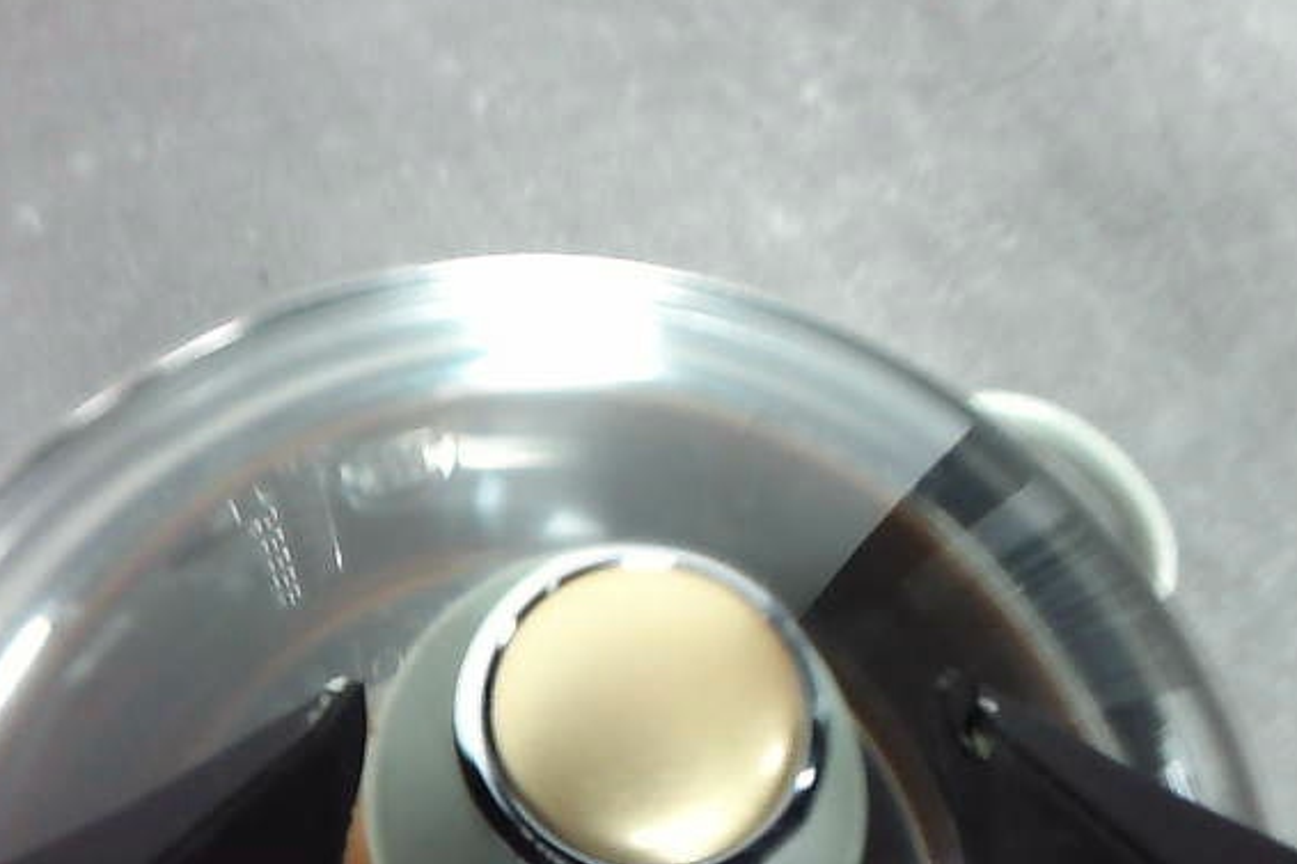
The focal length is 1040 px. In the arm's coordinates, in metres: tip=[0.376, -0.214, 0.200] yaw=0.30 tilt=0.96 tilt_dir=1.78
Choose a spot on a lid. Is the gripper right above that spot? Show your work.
Lid: at (250, 523)
Spot straight below the gripper: (651, 711)
Offset right in the picture ~ -0.074 m
Offset up in the picture ~ 0.063 m
Picture right, in the arm's axes = (cos(yaw), sin(yaw)) = (cos(0.30), sin(0.30)) = (0.955, 0.296)
Picture up, in the arm's axes = (-sin(yaw), cos(yaw)) = (-0.296, 0.955)
Move = offset right * picture right + offset up * picture up = -0.074 * (0.955, 0.296) + 0.063 * (-0.296, 0.955) = (-0.089, 0.038) m
Goal = tip + move = (0.376, -0.214) + (-0.089, 0.038) = (0.287, -0.176) m
Distance to move = sqrt((-0.089)**2 + 0.038**2) = 0.097 m
Lined up (within 0.02 m)? 0.097 >= 0.02, so no
